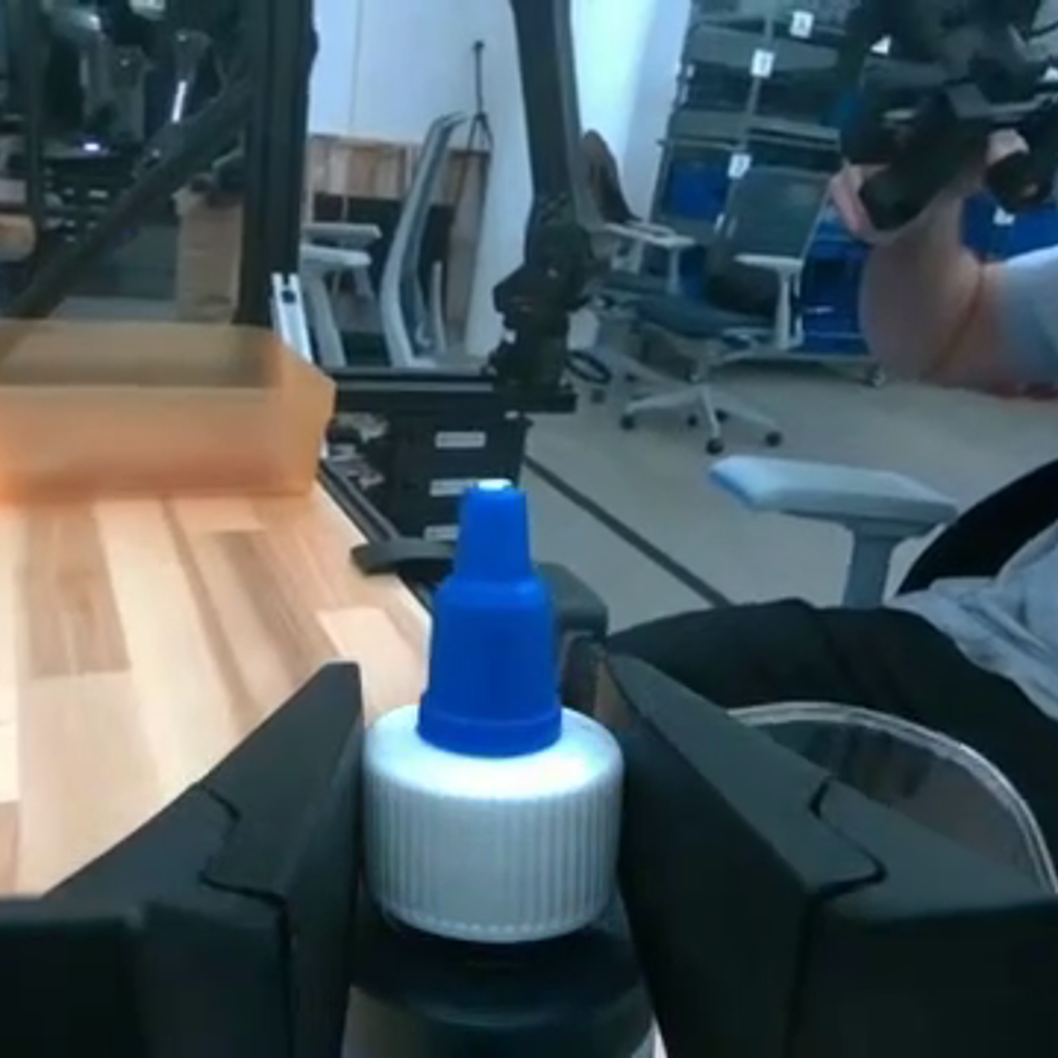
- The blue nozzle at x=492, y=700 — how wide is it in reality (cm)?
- My estimate is 1.1 cm.
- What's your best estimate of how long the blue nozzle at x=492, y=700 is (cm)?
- Looks like 2.6 cm.
